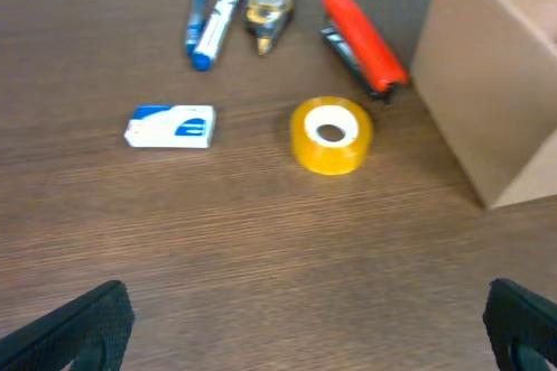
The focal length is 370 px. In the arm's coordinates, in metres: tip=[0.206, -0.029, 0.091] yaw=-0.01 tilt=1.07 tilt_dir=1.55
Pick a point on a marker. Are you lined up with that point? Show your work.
Marker: pixel (219, 19)
Spot straight below the gripper: (306, 358)
Gap right in the picture ≈ -0.081 m
Gap up in the picture ≈ 0.261 m
Picture right, in the arm's axes = (cos(yaw), sin(yaw)) = (cos(-0.01), sin(-0.01)) = (1.000, -0.010)
Picture up, in the arm's axes = (-sin(yaw), cos(yaw)) = (0.010, 1.000)
Move = gap right * picture right + gap up * picture up = -0.081 * (1.000, -0.010) + 0.261 * (0.010, 1.000) = (-0.078, 0.262) m
Goal = tip + move = (0.206, -0.029) + (-0.078, 0.262) = (0.128, 0.233) m
Distance to move = sqrt((-0.078)^2 + 0.262^2) = 0.273 m
Lined up (within 0.02 m)? 0.273 >= 0.02, so no
